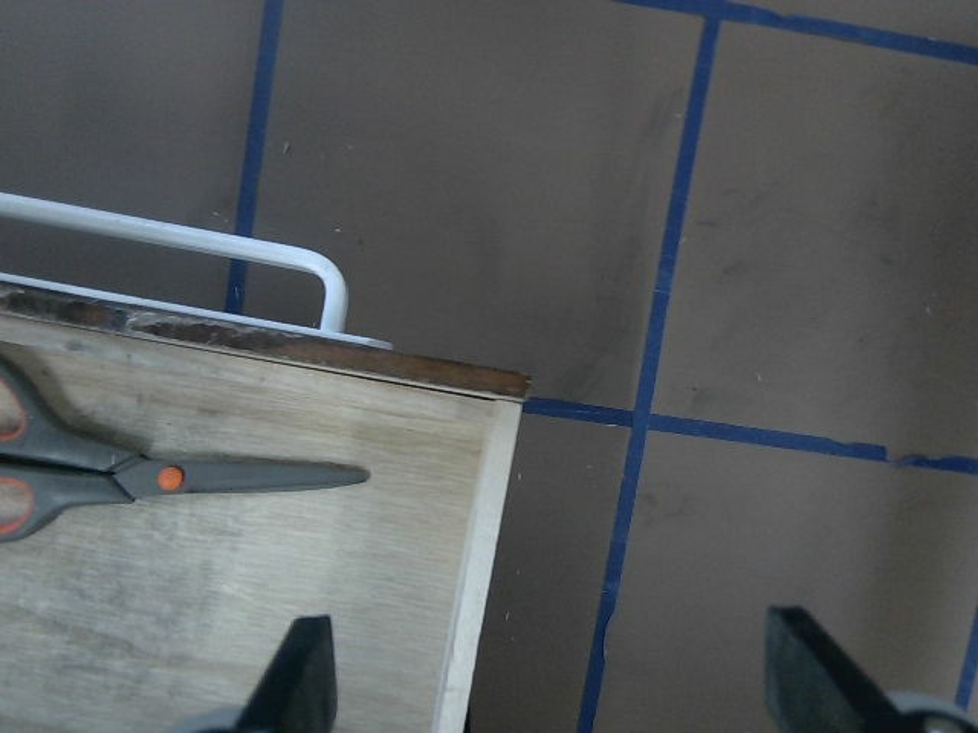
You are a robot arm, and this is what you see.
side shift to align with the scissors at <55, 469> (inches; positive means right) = -8
